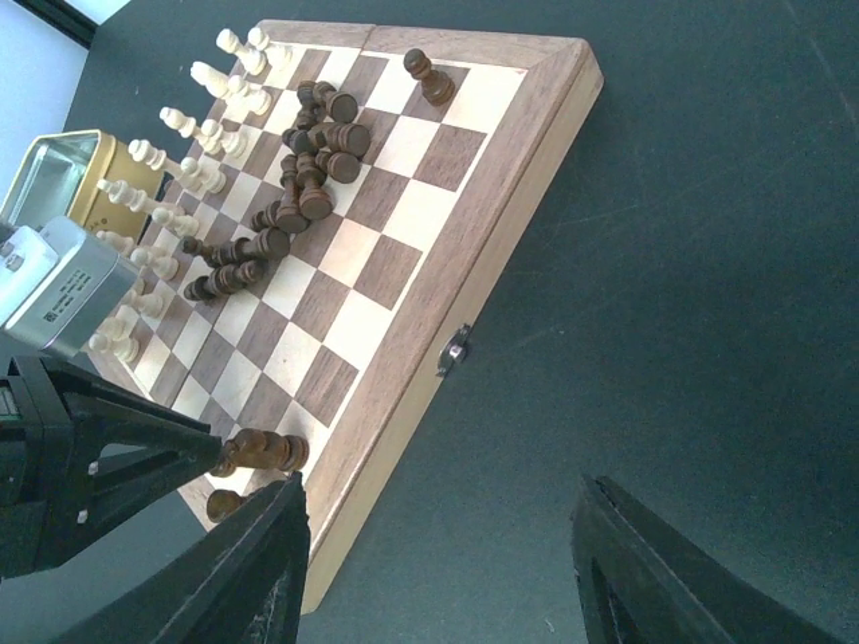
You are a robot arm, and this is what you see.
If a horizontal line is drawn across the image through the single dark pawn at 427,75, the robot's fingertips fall below it.
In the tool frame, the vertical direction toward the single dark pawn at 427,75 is up.
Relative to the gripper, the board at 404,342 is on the left.
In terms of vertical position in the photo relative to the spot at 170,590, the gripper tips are further up.
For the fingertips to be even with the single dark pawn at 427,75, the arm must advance 20.2 cm.
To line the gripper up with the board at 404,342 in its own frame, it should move 1.4 cm left and 3.7 cm down.
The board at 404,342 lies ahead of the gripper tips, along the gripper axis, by 13.2 cm.
